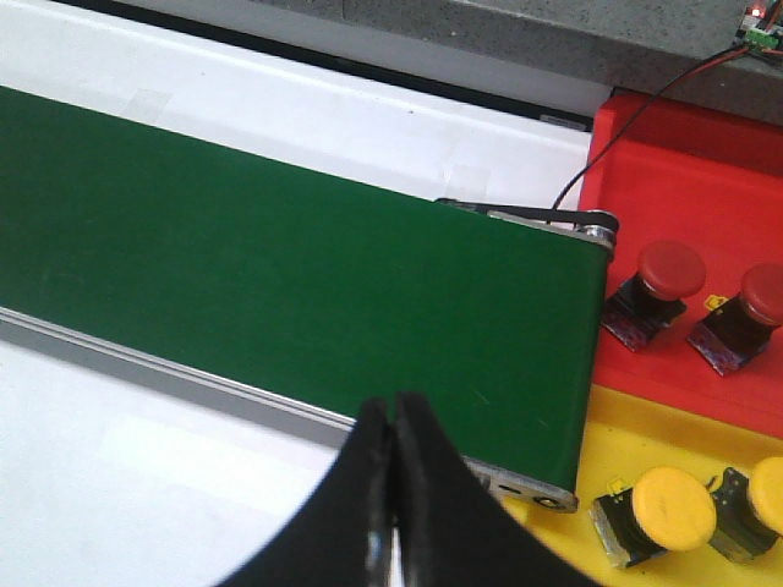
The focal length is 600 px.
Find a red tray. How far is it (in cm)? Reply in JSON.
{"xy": [694, 174], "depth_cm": 47.9}
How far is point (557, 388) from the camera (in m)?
0.317
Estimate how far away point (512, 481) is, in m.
0.294
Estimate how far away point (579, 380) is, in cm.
31.9
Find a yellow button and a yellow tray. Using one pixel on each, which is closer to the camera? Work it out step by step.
Yellow button: at (673, 506), depth ≈ 28.1 cm
Yellow tray: at (634, 434), depth ≈ 37.1 cm
Compare the depths: 28.1 < 37.1
Closer: yellow button
